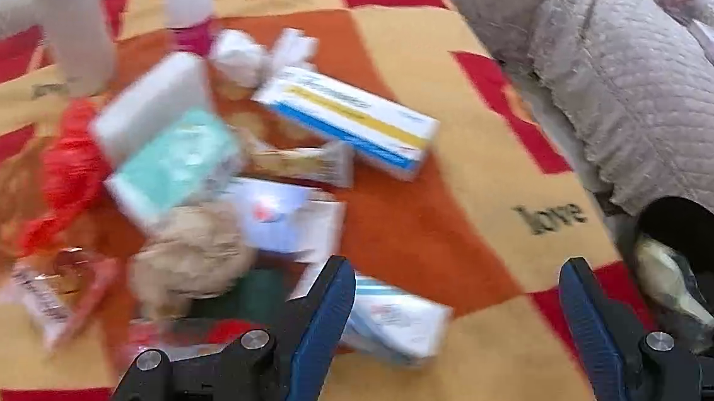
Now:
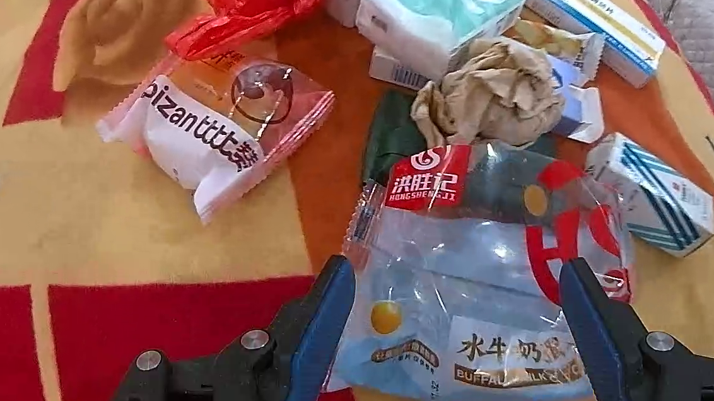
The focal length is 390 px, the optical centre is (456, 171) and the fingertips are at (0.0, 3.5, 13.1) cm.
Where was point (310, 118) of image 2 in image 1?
[101, 281]
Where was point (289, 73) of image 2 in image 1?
[81, 253]
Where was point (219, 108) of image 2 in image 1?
[48, 284]
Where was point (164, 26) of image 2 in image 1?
[36, 205]
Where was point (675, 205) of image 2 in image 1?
[372, 332]
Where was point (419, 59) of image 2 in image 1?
[144, 231]
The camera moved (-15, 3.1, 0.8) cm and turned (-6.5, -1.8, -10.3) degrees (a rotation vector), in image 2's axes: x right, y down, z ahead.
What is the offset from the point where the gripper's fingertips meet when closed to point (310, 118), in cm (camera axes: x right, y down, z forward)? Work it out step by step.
Match in image 1: (101, 281)
Lens distortion: too large to triangulate
Depth ≈ 14.7 cm
Right of the camera ≈ -5.8 cm
Down from the camera ≈ -2.1 cm
From the fingertips = (right, down, depth) − fingertips = (-5.8, -2.1, 14.7) − (0.0, 3.5, 13.1) = (-5.8, -5.6, 1.6) cm
Between the fingers? no
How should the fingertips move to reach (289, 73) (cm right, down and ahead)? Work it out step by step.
Match in image 1: (81, 253)
Lens distortion: too large to triangulate
Depth ≈ 13.9 cm
Right of the camera ≈ -6.6 cm
Down from the camera ≈ -3.9 cm
From the fingertips = (right, down, depth) − fingertips = (-6.6, -3.9, 13.9) − (0.0, 3.5, 13.1) = (-6.6, -7.4, 0.8) cm
Between the fingers? no
